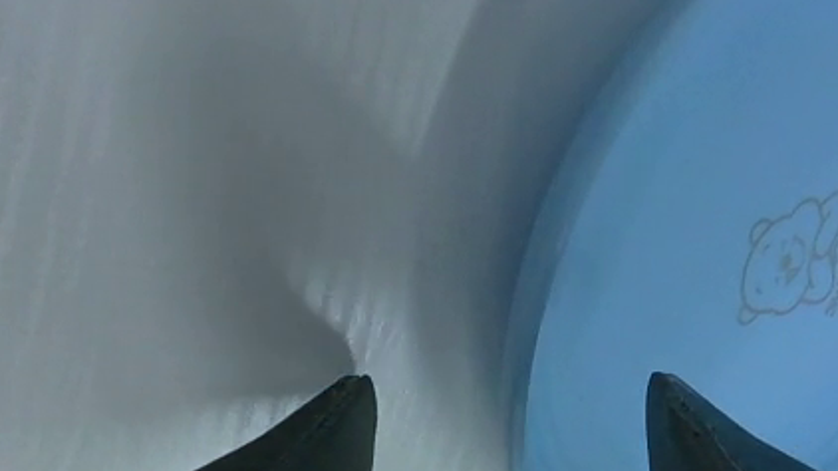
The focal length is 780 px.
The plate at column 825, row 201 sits 9.9 cm from the gripper's fingertips.
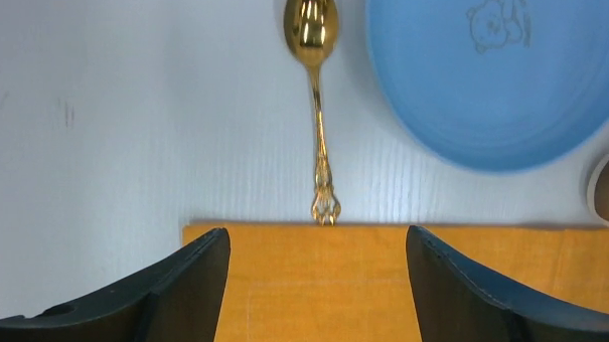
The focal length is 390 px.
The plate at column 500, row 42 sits 21.0 cm from the gripper's fingertips.
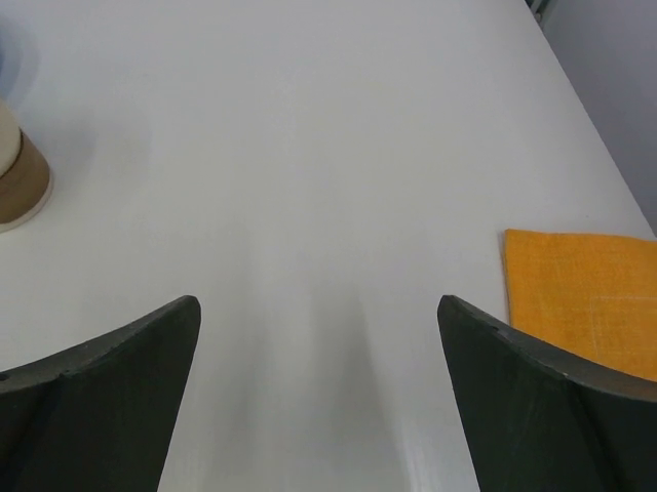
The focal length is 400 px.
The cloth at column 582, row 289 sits 19.4 cm from the gripper's fingertips.
